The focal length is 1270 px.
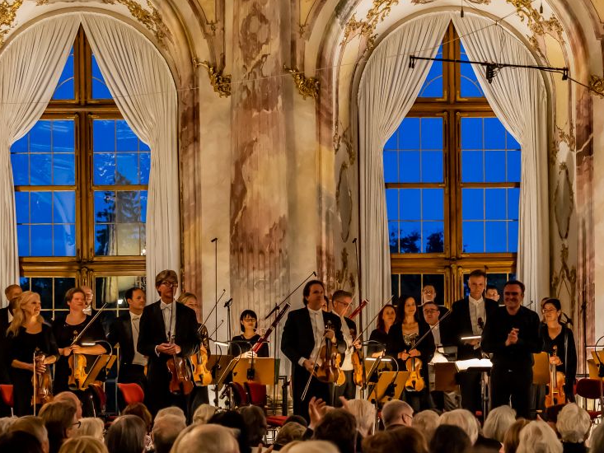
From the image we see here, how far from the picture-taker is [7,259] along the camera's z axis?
1513 cm

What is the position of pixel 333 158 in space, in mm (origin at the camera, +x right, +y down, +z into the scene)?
(343, -727, 13703)

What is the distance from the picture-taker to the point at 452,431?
4.96m

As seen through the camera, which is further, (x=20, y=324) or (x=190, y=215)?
(x=190, y=215)

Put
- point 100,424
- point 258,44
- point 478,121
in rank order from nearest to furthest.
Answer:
1. point 100,424
2. point 258,44
3. point 478,121

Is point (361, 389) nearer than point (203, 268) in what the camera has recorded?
Yes

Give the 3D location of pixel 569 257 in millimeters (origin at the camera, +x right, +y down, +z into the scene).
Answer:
(3008, 343, 14052)

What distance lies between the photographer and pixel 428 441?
18.1ft

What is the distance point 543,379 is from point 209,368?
289cm

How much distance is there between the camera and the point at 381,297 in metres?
14.6

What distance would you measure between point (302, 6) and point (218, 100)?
1289 millimetres

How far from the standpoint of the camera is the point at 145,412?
777 centimetres

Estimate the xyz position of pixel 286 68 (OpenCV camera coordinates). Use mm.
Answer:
(-145, -1588, 12991)

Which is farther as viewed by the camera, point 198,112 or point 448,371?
point 198,112

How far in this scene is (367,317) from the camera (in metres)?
14.3

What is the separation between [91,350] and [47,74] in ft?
17.6

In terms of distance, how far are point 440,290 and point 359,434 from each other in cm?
790

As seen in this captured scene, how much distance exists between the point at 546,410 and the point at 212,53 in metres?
5.07

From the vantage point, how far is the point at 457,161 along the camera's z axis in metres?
15.2

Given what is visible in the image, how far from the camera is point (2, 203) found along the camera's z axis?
15.2 meters

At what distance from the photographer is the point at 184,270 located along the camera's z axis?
1329 centimetres

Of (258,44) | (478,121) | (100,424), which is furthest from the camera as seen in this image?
(478,121)

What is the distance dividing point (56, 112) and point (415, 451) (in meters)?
11.4
